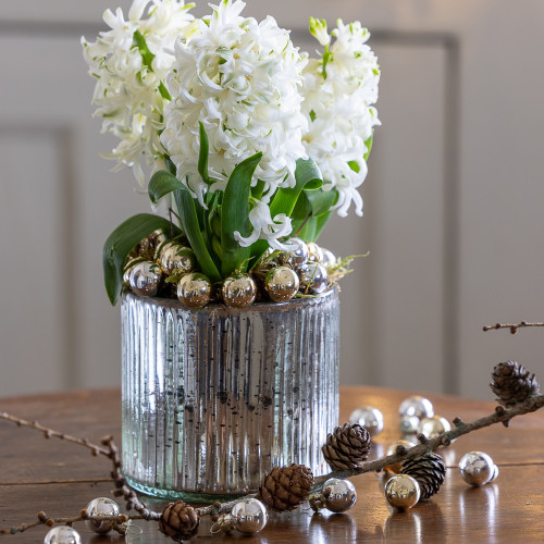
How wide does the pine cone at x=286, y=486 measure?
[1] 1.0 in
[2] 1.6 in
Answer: [1] 1.0 in
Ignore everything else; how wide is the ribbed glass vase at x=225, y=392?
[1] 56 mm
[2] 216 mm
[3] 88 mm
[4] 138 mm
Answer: [4] 138 mm
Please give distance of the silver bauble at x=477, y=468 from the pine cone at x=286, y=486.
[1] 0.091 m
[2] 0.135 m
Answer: [2] 0.135 m
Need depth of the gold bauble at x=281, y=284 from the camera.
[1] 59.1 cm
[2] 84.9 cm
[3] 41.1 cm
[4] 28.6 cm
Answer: [2] 84.9 cm
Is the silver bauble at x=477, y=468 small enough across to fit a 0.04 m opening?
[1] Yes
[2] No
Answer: [1] Yes
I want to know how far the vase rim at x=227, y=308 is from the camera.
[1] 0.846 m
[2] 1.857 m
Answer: [1] 0.846 m
